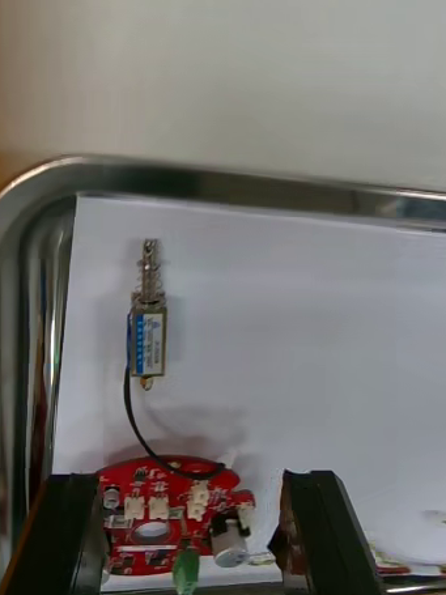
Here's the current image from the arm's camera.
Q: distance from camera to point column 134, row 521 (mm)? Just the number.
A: 241
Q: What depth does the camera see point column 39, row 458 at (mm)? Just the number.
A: 219
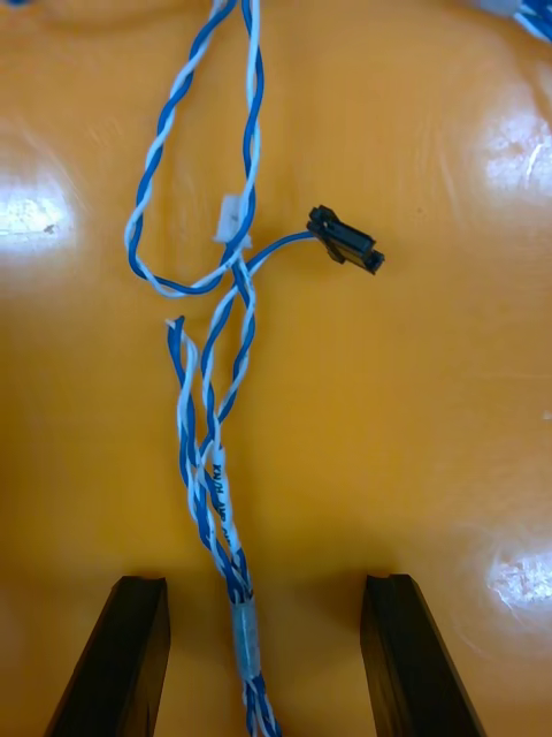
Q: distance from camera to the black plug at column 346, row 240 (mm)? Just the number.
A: 74
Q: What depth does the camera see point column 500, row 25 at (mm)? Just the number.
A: 75
